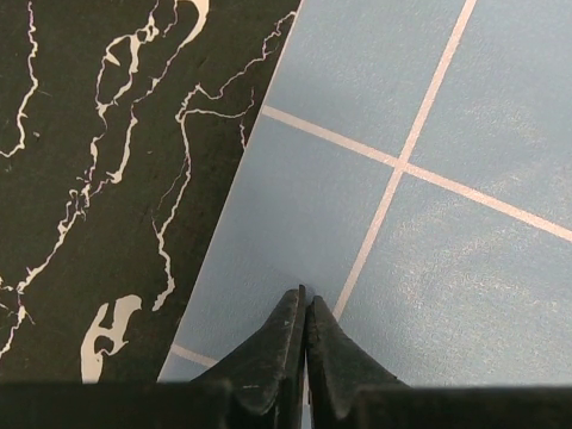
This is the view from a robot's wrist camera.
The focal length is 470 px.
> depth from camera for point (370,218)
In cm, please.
14.9 centimeters.
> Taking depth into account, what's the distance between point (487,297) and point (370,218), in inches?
1.8 inches.
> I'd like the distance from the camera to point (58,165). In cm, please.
15.6 centimeters.
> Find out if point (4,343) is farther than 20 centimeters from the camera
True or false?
False.
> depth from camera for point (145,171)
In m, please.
0.153 meters.
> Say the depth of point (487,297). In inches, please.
5.8 inches.
